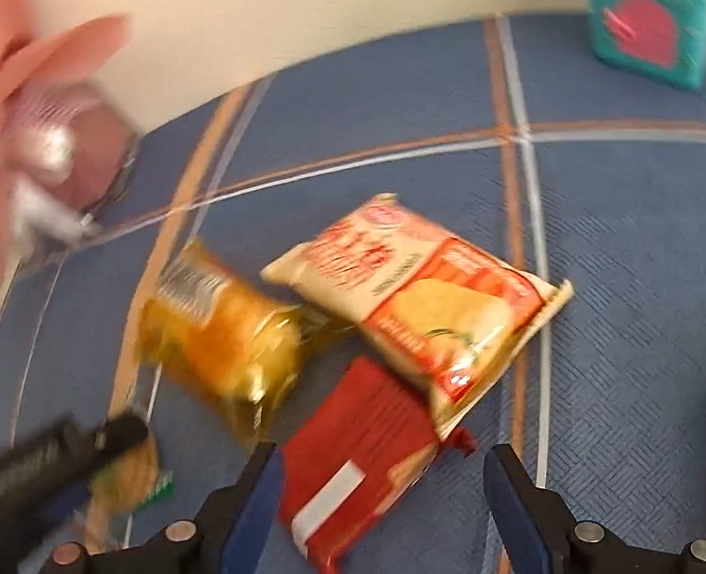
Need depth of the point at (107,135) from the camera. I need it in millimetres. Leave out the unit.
353
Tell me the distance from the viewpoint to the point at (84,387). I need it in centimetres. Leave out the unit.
23.7
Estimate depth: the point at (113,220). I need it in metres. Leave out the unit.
0.328
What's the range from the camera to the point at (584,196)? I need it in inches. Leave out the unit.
6.1
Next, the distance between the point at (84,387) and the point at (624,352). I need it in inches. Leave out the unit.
12.1
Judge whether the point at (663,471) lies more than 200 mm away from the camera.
No
